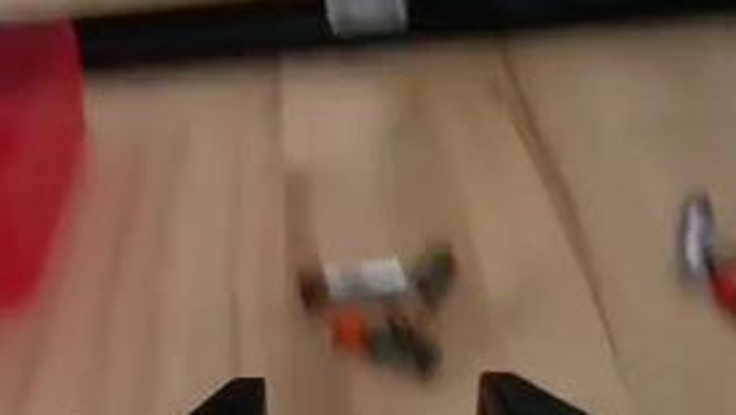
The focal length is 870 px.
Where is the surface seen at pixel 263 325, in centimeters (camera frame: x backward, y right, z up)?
(-39.3, -4.8, -5.4)

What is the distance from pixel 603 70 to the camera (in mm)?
544

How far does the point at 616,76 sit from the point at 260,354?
0.947ft

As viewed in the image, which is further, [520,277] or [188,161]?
[188,161]

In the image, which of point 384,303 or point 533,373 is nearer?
point 533,373

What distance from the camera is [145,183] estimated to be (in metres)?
0.48

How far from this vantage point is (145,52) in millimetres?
567

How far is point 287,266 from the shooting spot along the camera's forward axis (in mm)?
423

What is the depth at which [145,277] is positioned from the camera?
420 millimetres

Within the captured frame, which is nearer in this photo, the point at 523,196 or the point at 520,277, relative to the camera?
the point at 520,277

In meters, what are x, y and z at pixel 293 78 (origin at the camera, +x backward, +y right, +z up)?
(-0.555, -0.049, 0.081)

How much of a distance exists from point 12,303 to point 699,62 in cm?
41.8

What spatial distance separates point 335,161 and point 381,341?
141 mm

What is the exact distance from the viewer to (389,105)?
0.53 meters

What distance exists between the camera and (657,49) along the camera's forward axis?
559 millimetres

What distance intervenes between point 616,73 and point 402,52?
13.3 centimetres

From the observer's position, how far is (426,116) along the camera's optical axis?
0.52 m

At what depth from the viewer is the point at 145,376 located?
37.3 cm

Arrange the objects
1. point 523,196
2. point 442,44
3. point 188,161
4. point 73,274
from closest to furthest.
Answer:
point 73,274, point 523,196, point 188,161, point 442,44

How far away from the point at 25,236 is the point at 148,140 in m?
0.13

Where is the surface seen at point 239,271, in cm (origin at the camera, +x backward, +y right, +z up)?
(-42.1, -6.4, -3.2)

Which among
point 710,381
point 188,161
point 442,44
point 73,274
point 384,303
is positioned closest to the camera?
point 710,381

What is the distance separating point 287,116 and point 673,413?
10.97 inches
